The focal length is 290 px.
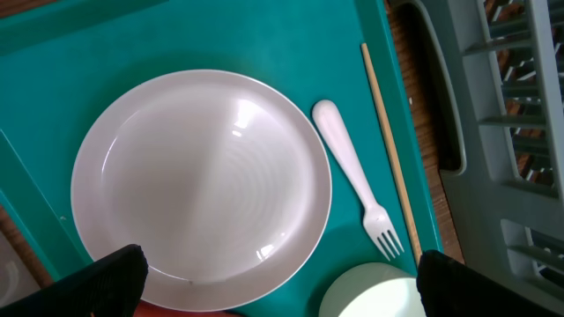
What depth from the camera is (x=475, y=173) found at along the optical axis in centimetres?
22.8

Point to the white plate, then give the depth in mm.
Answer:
(202, 190), 226 mm

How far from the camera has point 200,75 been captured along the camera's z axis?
0.20 meters

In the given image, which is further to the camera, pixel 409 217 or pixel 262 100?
pixel 409 217

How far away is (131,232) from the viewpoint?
8.69 inches

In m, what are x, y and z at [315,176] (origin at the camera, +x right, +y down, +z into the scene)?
(0.026, 0.014, 0.233)

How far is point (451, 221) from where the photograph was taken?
0.28 metres

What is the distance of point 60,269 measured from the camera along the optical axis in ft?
0.68

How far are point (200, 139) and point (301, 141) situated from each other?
0.08 metres

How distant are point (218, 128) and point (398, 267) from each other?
8.54 inches

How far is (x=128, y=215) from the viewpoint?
21.8 centimetres

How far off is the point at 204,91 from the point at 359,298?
0.20 m

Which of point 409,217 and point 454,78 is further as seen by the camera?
point 409,217

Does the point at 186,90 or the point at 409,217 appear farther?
the point at 409,217

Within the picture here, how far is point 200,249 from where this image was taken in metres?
0.23

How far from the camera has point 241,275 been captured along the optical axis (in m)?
0.24

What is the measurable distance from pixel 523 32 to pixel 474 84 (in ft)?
0.14

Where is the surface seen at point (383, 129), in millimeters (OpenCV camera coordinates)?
(87, -26, 245)
